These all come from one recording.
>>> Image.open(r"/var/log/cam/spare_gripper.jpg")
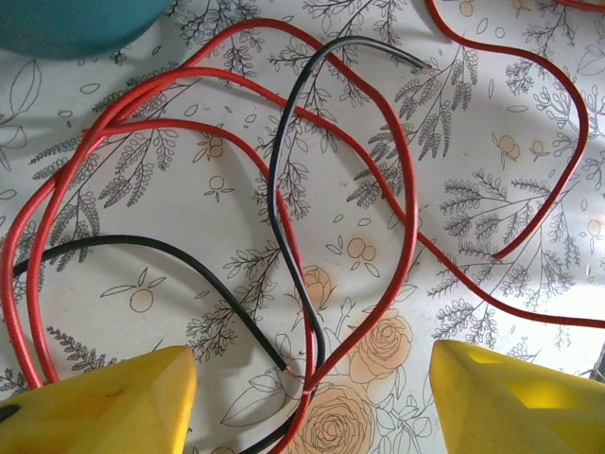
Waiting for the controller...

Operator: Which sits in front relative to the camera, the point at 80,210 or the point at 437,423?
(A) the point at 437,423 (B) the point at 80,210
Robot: (B)
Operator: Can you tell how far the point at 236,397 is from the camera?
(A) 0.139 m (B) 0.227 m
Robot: (A)
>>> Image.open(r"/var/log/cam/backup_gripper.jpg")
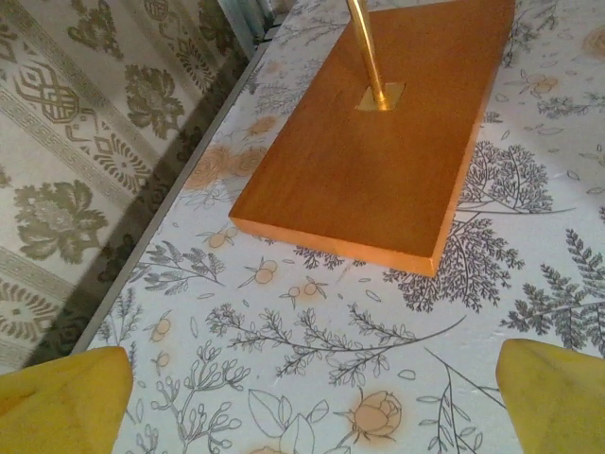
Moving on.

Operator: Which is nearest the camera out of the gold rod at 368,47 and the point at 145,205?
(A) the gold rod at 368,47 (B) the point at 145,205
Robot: (A)
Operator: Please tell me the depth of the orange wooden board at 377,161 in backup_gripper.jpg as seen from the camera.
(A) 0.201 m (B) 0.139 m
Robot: (A)
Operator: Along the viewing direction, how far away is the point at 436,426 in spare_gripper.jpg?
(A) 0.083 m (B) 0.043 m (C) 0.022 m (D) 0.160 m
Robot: (D)
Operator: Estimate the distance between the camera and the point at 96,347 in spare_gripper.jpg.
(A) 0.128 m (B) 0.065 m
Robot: (A)
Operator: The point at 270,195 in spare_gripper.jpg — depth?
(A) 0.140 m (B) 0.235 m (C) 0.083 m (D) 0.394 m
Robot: (A)
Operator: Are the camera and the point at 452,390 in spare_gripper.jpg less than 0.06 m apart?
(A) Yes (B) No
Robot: (B)
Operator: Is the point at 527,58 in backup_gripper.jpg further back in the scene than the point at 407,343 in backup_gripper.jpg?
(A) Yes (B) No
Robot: (A)
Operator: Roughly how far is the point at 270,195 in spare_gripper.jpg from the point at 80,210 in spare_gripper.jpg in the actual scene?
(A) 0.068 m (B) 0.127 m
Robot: (A)
